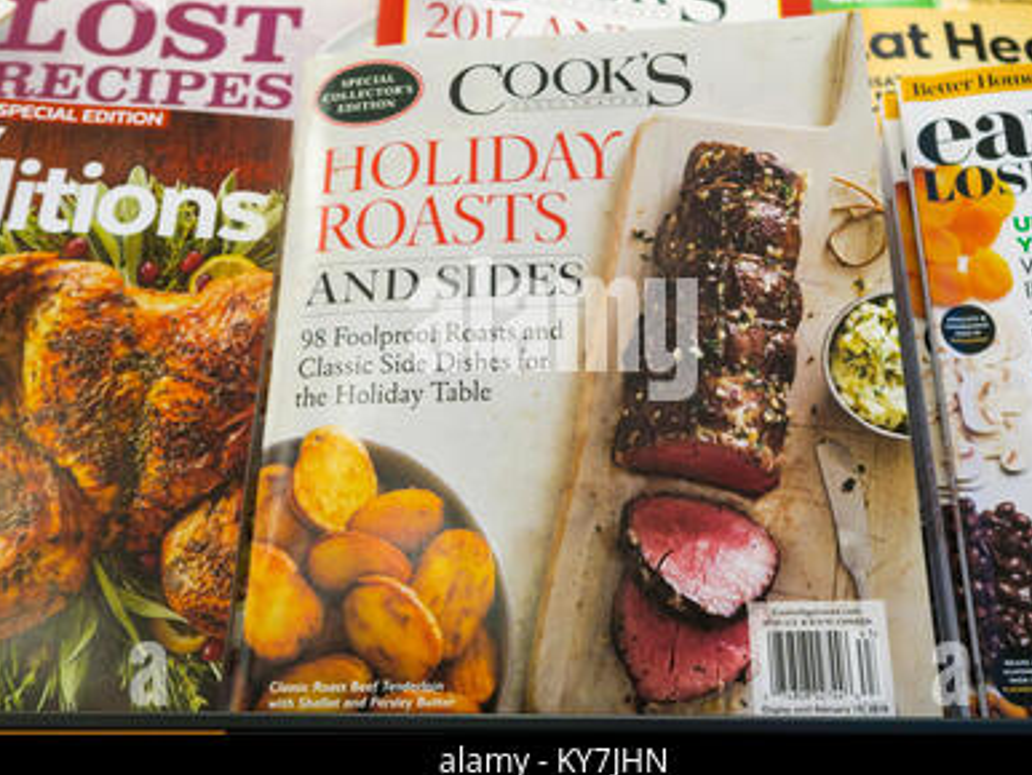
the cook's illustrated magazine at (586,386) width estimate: 24.7 cm
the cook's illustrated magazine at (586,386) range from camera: 54.8 cm
